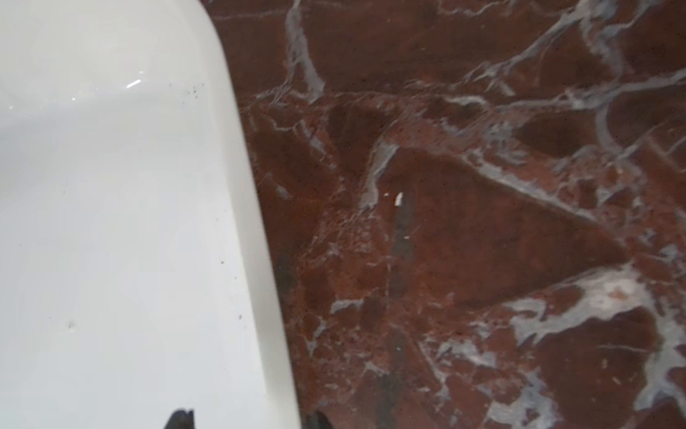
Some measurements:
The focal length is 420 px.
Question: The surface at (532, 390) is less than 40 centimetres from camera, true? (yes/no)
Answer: yes

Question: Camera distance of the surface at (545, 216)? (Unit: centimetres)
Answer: 19.7 centimetres

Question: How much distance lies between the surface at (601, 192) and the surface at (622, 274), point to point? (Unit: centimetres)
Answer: 3.1 centimetres

